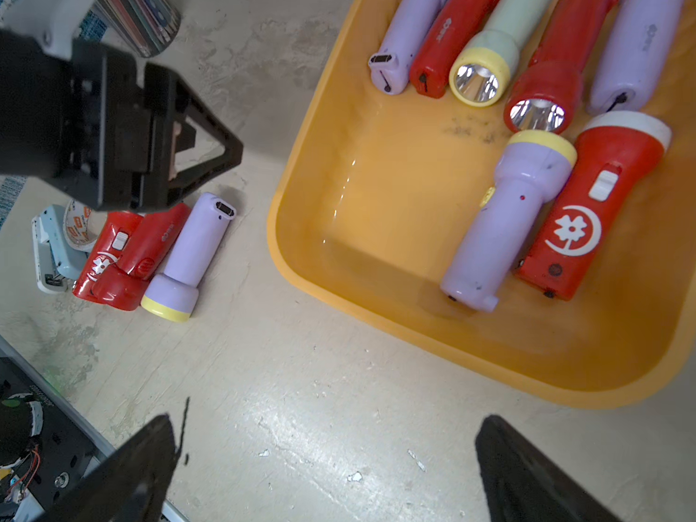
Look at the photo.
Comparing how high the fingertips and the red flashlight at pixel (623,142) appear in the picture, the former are lower.
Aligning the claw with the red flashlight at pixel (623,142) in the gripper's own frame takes 19.3cm right and 6.0cm up.
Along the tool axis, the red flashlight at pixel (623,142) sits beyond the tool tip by 15.5cm.
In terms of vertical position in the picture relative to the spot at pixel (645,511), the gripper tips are further up.
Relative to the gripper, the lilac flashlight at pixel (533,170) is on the right.
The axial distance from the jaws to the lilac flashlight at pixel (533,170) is 16.0cm.
